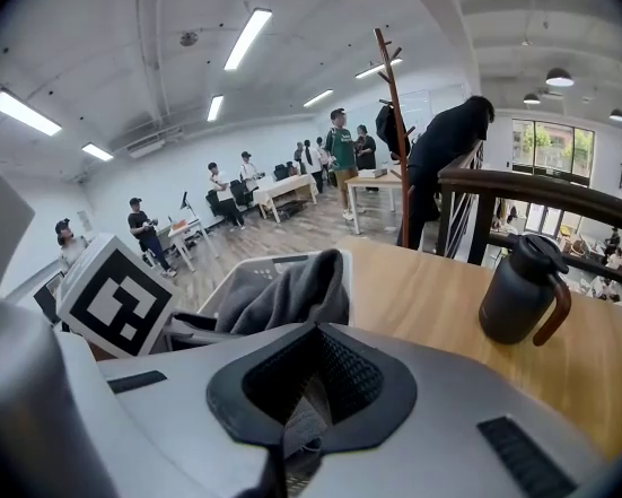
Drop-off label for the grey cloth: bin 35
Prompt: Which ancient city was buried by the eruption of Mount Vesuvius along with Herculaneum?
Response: Pompeii

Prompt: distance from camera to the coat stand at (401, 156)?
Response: Roughly 0.69 m

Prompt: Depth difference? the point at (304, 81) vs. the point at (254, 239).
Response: Roughly 0.51 m

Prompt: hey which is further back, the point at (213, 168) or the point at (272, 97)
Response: The point at (272, 97)

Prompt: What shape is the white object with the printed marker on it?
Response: It is shaped like a cube.

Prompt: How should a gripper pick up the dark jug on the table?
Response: Grip it by its handle and keep it upright in case there is liquid inside.

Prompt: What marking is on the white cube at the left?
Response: It has a black and white square pattern, like a printed tracking marker.

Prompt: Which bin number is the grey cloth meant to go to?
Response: The grey cloth should go to bin 35.

